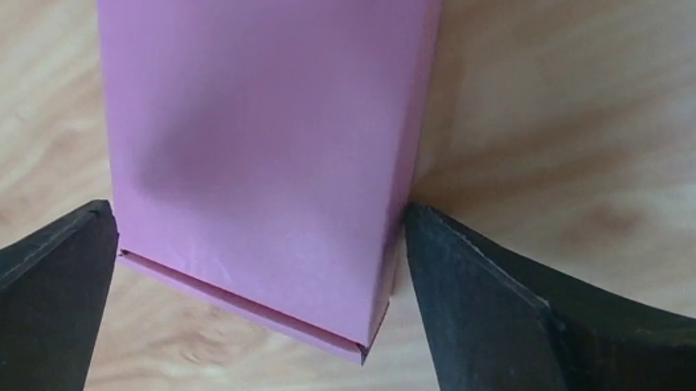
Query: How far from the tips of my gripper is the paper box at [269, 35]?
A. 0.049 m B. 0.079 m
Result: A
